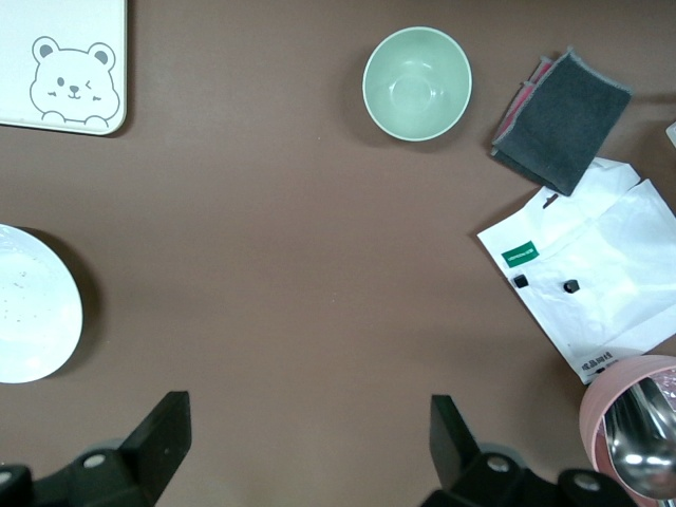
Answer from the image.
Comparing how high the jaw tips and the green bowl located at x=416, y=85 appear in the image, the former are lower.
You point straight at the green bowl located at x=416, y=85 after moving 10.6 centimetres right and 22.6 centimetres up.
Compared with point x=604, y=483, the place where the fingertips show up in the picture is higher.
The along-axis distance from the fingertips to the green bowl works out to 35.6 centimetres.
